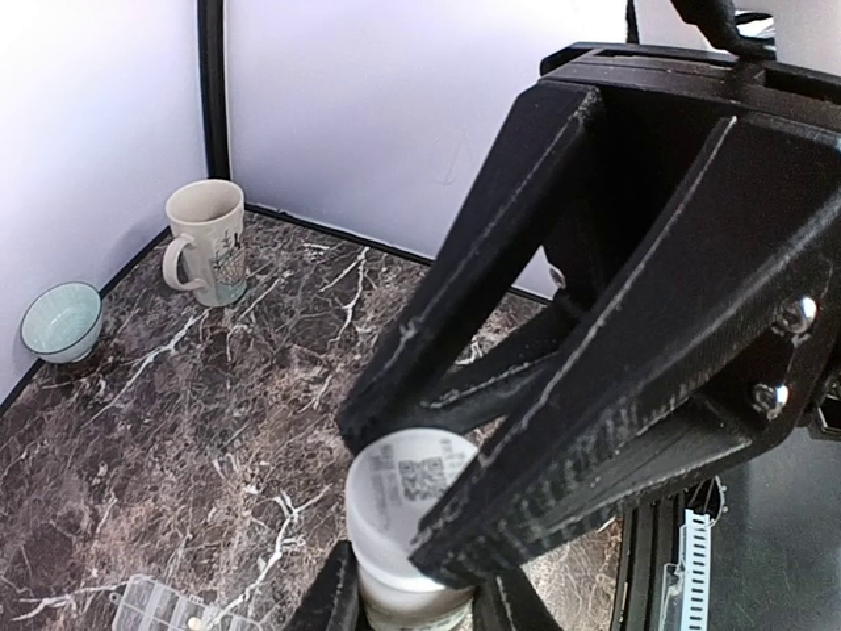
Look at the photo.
- How far is the small white bottle from the closed-fingertip point along each camera axis (x right, y down, z forward)? Report x, y, z in mm, measured from the fingertips.
= (-4, -27, -18)
- Hey, could you tell me where the square black QR-style code sits relative to the gripper camera? Give me x, y, z in mm, with the axes defined as x right, y down, z forward.
= (3, 28, 74)
